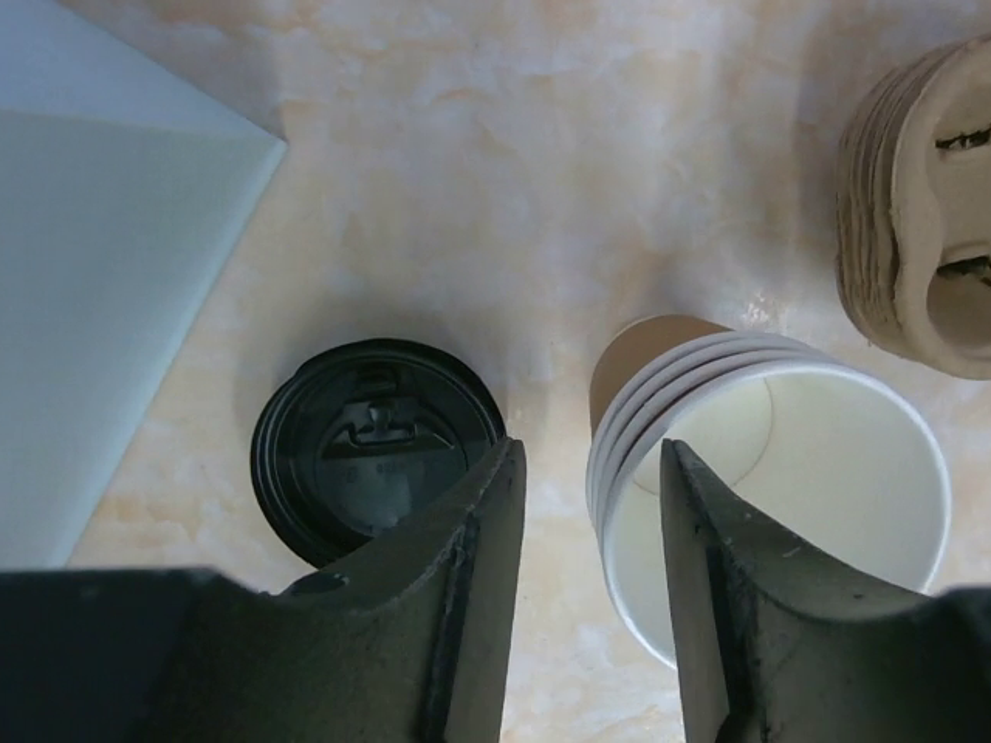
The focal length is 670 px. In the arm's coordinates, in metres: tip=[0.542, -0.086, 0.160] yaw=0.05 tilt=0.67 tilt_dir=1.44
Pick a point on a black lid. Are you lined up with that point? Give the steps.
Black lid: pixel (381, 421)
Spot straight below the gripper: (547, 350)
Error right in the image ≈ -0.065 m
Error up in the image ≈ -0.022 m
Image right, in the arm's axes = (cos(yaw), sin(yaw)) = (cos(0.05), sin(0.05)) = (0.999, 0.050)
Image up, in the arm's axes = (-sin(yaw), cos(yaw)) = (-0.050, 0.999)
Move = error right * image right + error up * image up = -0.065 * (0.999, 0.050) + (-0.022) * (-0.050, 0.999) = (-0.064, -0.025) m
New position = tip + move = (0.542, -0.086) + (-0.064, -0.025) = (0.478, -0.111) m
Length of the move = sqrt((-0.064)^2 + (-0.025)^2) = 0.069 m
Lined up (within 0.02 m)? 0.069 >= 0.02, so no
